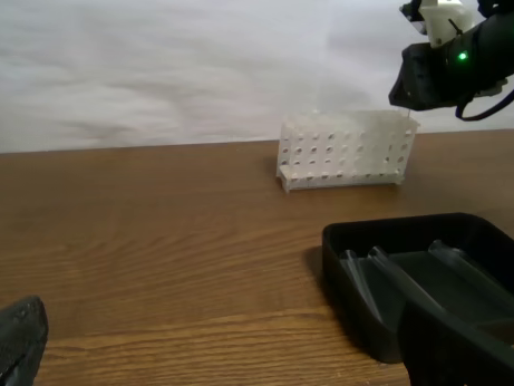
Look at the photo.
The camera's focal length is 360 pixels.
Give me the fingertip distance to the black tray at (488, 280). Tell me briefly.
About 37.1 cm.
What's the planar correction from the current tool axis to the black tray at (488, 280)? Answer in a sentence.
Shift 25.8 cm to the right and 16.5 cm down.
